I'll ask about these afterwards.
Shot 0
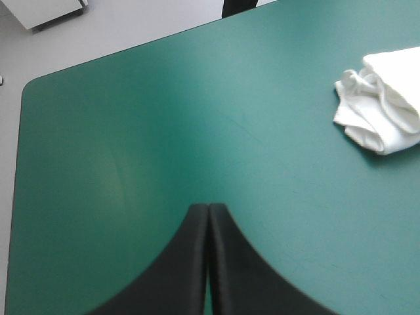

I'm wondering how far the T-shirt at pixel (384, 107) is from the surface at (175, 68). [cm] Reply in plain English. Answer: Approximately 37cm.
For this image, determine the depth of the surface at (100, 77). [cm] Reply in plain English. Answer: It's about 66cm away.
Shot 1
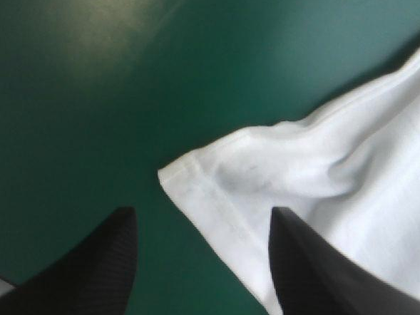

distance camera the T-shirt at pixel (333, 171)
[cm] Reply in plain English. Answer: It's roughly 16cm from the lens.
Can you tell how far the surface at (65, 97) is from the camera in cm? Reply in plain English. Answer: That's 16cm.
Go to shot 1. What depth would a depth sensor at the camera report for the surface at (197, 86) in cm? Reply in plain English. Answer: 15cm, roughly.
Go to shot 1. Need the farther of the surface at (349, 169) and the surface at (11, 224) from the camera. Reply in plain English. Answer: The surface at (11, 224) sits farther back.
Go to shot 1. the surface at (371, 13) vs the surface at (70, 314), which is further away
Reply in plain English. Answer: My answer is the surface at (371, 13).
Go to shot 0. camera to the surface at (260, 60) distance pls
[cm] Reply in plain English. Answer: Roughly 60cm.
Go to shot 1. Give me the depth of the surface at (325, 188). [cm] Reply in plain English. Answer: About 16cm from the camera.
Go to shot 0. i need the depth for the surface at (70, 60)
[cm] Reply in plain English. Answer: Close to 193cm.
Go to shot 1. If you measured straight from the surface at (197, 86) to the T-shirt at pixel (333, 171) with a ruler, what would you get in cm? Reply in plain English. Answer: That's roughly 7cm.
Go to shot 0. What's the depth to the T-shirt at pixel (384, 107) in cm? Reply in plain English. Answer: Close to 46cm.
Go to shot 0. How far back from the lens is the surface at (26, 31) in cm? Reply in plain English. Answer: That's 216cm.
